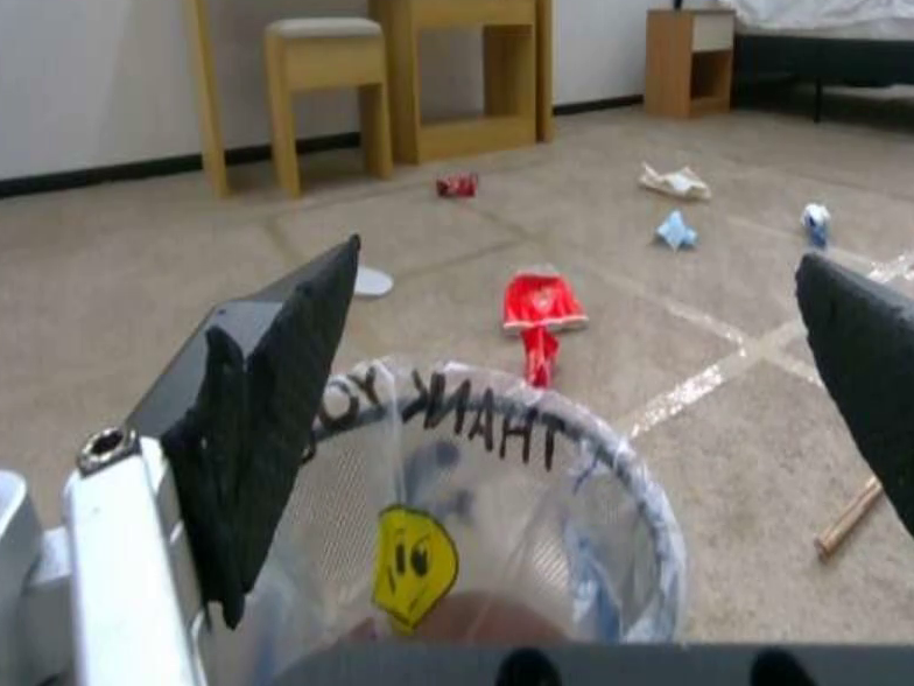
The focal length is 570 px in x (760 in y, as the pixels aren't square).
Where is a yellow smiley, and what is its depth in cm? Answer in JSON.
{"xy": [415, 561], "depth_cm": 36.3}
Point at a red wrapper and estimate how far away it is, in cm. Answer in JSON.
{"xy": [540, 343], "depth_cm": 95.7}
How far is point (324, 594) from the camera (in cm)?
33.7
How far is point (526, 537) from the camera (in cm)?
36.3
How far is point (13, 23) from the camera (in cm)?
180.2
